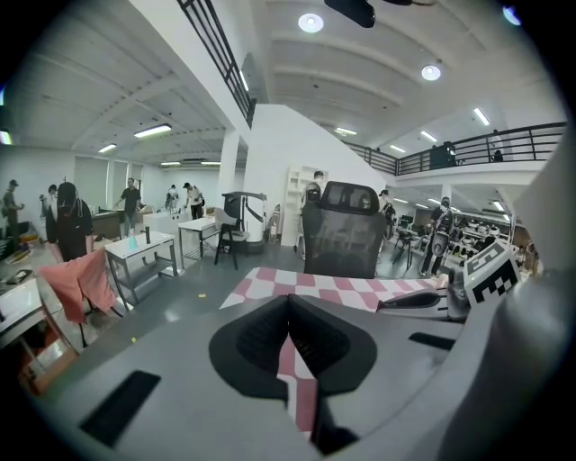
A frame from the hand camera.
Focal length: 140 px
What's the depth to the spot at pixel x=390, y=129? 5.45 metres.
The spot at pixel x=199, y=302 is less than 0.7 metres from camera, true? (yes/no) No.
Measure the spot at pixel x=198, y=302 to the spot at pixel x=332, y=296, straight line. 1.51 metres.
